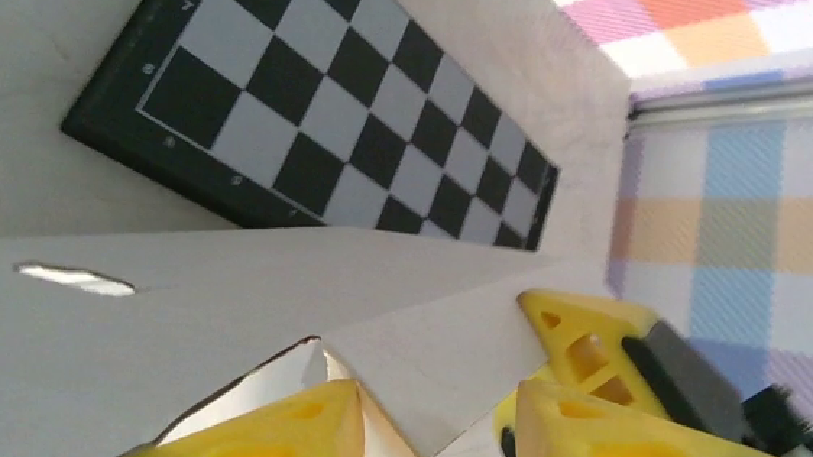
Would moving the gripper 10 cm in its pointing direction leave it still before the black-and-white chessboard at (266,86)? Reply YES or NO.
YES.
Is the black-and-white chessboard to the gripper's left or to its right?
left
